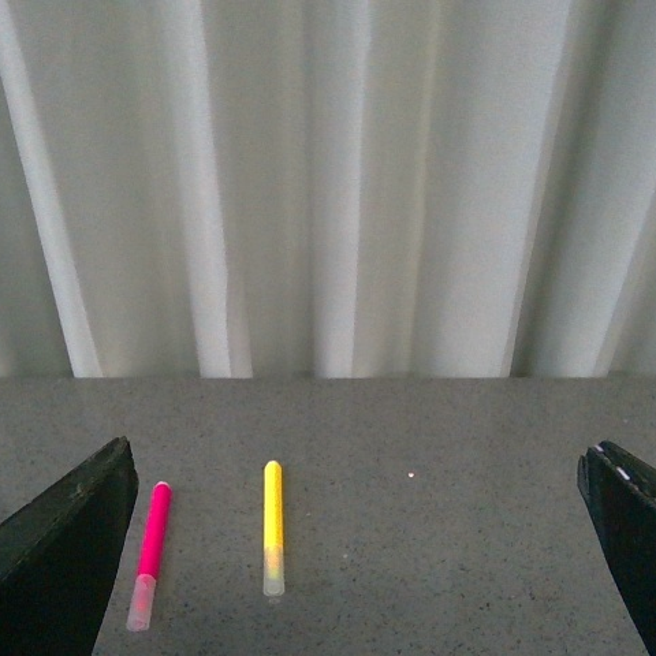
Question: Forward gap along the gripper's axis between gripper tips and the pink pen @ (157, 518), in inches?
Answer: around 9.2 in

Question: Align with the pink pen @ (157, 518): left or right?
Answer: left

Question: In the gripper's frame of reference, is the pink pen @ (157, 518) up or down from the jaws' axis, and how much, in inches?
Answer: 11.1 in down

